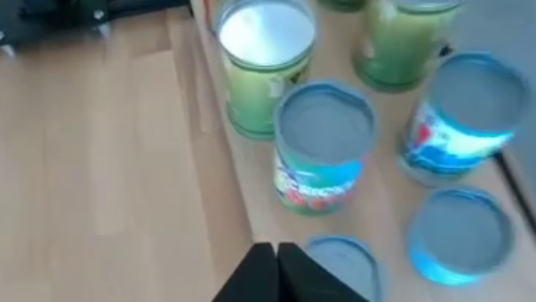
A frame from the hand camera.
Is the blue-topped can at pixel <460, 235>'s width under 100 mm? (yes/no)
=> Yes.
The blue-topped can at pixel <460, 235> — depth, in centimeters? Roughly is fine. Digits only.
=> 31
